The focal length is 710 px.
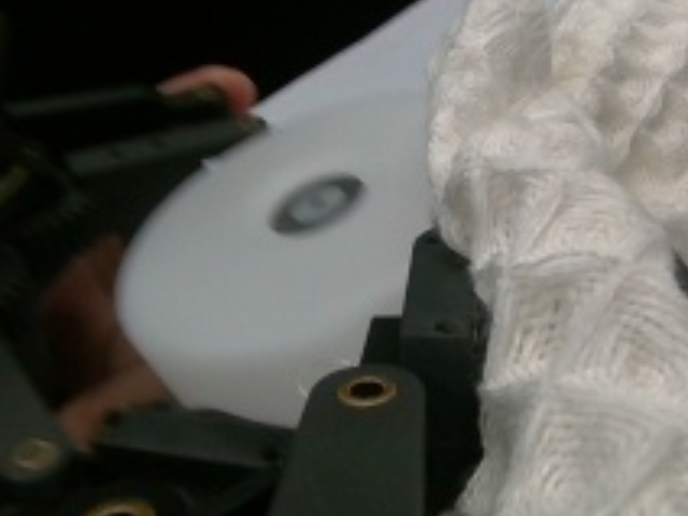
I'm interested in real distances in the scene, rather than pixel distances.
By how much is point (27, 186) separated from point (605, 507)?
0.13 meters

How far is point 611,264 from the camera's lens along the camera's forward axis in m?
0.07

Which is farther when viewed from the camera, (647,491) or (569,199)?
(569,199)

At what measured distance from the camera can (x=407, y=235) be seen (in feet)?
0.34

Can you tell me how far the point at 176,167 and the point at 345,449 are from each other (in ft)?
0.42

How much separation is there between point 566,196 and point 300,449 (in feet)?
0.14

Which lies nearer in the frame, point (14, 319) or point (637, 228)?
point (637, 228)

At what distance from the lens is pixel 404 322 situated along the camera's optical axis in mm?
82

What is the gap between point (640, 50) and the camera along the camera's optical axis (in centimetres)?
10.7

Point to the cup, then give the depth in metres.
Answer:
(264, 258), 0.133 metres

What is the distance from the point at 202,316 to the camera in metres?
0.13

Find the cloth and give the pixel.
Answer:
(605, 277)

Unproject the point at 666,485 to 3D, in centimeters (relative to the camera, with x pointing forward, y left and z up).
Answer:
(5.8, -2.8, -2.0)

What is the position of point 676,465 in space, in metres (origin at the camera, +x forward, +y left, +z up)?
(0.059, -0.029, -0.019)

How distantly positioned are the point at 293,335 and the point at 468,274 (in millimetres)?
25

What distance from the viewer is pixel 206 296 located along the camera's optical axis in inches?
5.12

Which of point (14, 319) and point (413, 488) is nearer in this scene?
point (413, 488)

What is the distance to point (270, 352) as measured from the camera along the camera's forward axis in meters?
0.10

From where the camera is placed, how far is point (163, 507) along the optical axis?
0.07 metres
